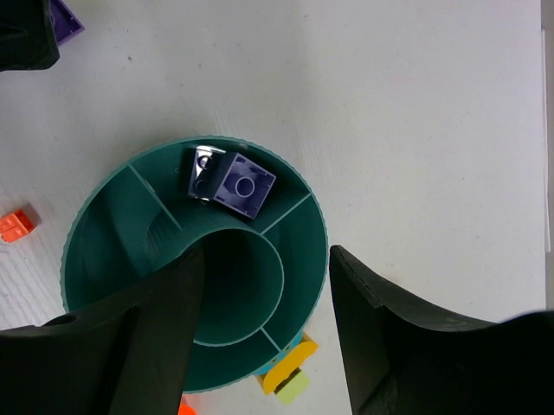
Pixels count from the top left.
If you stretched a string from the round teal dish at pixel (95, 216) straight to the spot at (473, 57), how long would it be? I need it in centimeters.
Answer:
40.7 cm
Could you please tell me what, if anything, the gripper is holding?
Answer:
It doesn't appear to be holding anything.
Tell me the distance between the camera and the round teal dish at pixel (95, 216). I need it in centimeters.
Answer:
21.1 cm
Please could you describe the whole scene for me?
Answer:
A round teal container with divided compartments sits on a pale surface, with purple toy bricks in one of its sections. More small bricks in orange, yellow, green and purple lie around it. Black gripper fingers reach in from the bottom of the view, and part of another dark object shows at the top left.
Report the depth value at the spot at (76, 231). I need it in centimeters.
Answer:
17.2 cm
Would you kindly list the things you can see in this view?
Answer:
Round teal divided container, toy bricks, pale tabletop, black gripper fingers, dark object at top left.
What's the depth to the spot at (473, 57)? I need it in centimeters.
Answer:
37.5 cm
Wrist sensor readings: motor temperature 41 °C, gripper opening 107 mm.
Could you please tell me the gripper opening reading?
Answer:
107 mm
